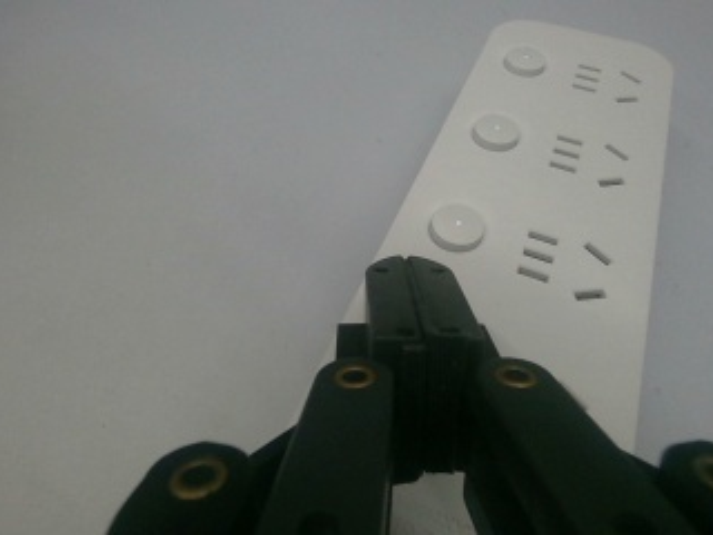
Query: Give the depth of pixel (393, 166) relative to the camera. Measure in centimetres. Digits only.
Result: 19.1
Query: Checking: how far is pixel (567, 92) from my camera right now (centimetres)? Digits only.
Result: 17.3
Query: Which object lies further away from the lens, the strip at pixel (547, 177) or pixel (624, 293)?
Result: strip at pixel (547, 177)
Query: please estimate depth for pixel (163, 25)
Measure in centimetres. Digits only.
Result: 24.9
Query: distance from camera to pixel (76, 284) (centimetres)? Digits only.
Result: 16.0
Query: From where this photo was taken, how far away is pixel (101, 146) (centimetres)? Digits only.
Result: 19.8
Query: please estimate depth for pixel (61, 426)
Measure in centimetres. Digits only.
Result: 13.4
